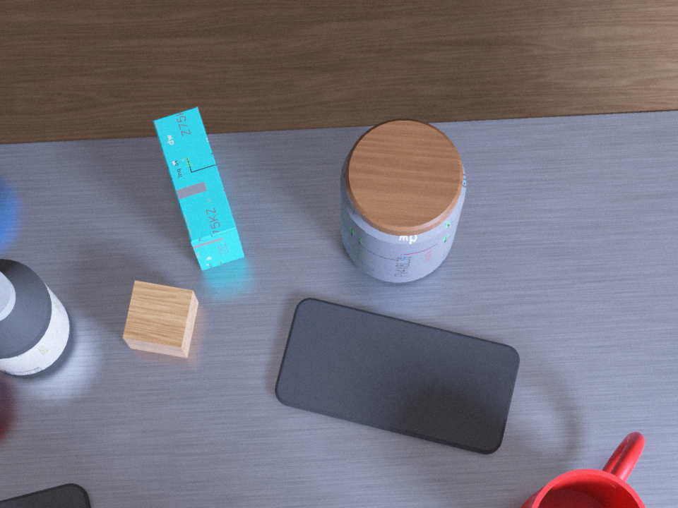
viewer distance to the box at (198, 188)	94 centimeters
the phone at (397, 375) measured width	7 centimeters
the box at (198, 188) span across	3 centimeters
